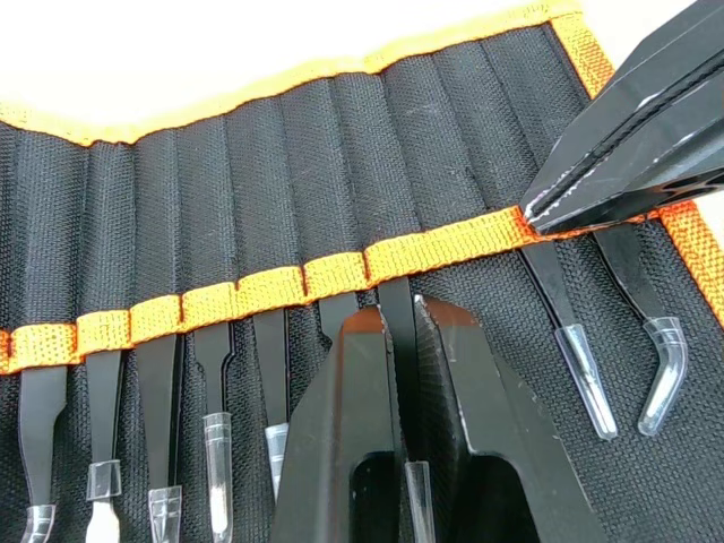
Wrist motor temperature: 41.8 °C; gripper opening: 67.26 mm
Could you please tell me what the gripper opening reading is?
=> The gripper opening reading is 67.26 mm.
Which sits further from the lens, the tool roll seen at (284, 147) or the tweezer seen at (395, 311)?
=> The tool roll is further.
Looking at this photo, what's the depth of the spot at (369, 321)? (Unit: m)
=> The camera is 0.080 metres from the spot at (369, 321).
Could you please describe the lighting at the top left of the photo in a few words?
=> Very bright and overexposed
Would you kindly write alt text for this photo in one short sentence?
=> Black robot gripper fingers over a black and orange tool roll holding a row of tweezers with clear tip covers.
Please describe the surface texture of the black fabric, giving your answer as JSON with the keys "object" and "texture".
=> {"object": "black fabric", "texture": "woven mesh"}
